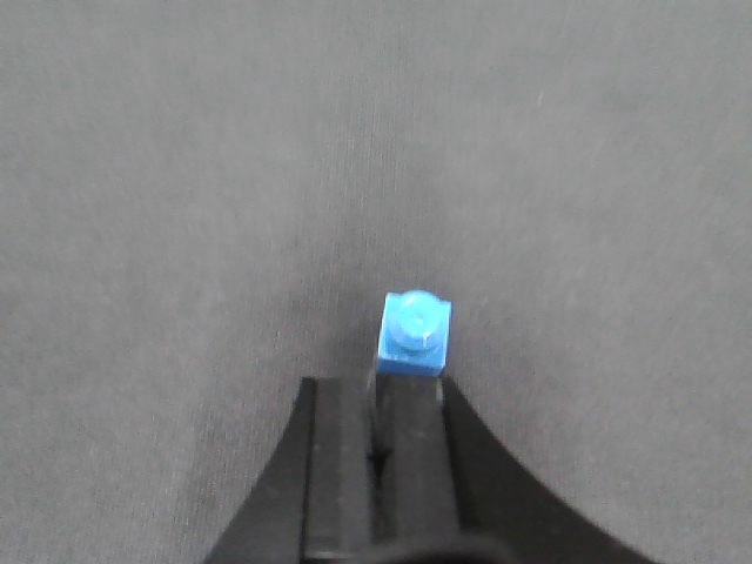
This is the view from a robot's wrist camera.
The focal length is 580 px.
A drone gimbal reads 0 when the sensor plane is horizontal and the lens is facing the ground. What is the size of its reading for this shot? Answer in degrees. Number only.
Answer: 19
